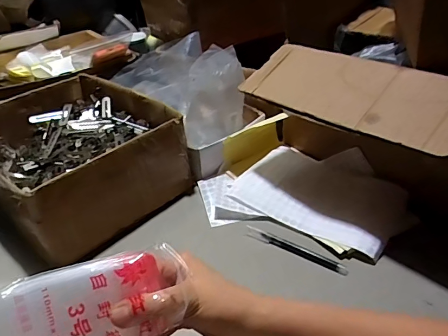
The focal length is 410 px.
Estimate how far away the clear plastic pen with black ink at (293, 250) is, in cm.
52.4
